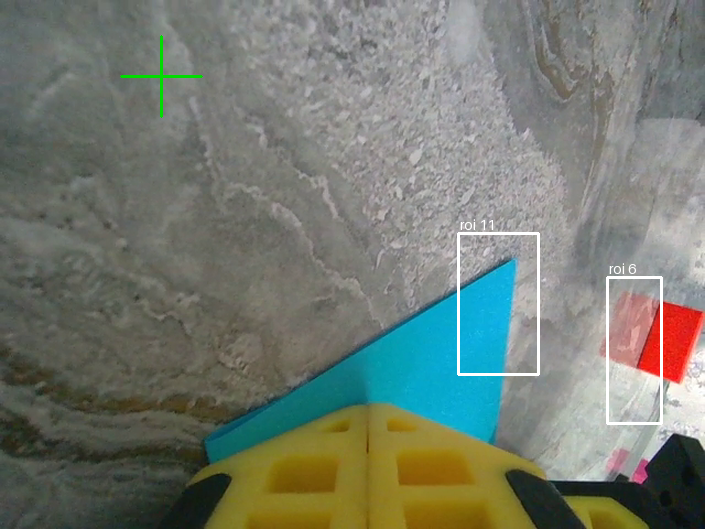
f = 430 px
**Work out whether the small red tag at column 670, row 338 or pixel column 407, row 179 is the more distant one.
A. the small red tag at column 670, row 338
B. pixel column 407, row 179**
A

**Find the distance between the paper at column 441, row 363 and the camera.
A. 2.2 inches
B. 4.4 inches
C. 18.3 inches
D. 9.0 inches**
B

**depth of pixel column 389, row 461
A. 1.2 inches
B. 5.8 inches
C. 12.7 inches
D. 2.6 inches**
D

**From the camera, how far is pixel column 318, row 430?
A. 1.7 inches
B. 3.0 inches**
B

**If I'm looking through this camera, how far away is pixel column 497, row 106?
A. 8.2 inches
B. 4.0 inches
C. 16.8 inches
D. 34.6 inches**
B

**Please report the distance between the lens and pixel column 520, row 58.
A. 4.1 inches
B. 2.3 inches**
A

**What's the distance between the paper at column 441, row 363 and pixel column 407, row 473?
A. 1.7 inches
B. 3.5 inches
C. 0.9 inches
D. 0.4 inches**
A

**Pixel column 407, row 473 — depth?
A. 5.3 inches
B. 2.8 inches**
B

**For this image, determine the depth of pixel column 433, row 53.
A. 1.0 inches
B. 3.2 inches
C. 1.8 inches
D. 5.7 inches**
B

